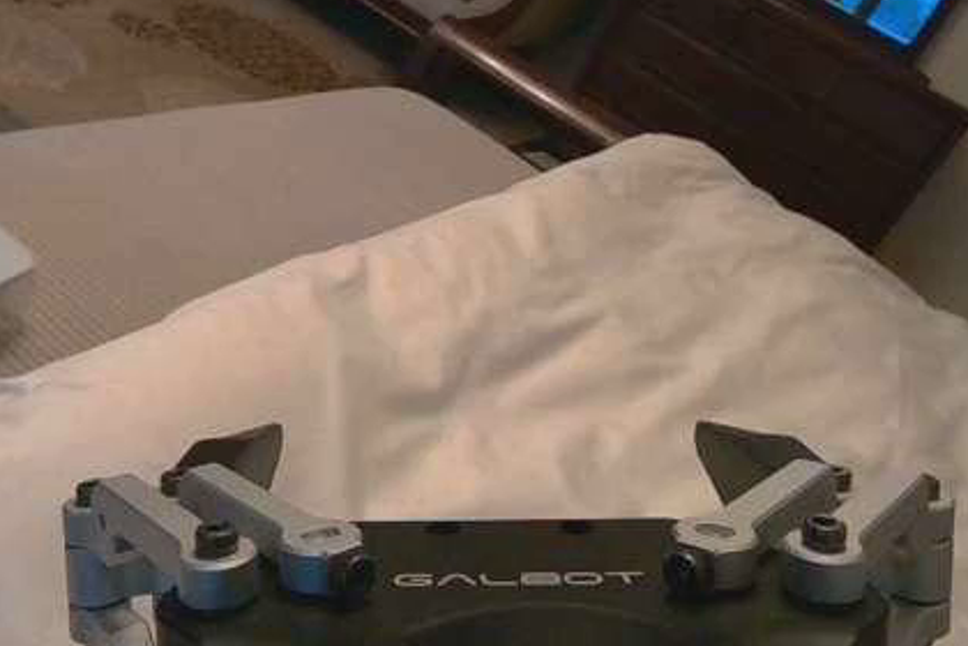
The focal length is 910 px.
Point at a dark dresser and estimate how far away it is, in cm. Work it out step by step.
Position in the image: (830, 123)
Edge pixels: (614, 13), (926, 177)
Span in pixels = sqrt((926 - 614)**2 + (177 - 13)**2) = 352 px
True span ~ 110.9 cm
Depth = focal length * true span / span in pixels = 910 * 110.9 / 352 = 286.7 cm
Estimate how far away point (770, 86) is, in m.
2.92
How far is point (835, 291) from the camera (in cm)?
123.2
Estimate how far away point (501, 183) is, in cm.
155.0
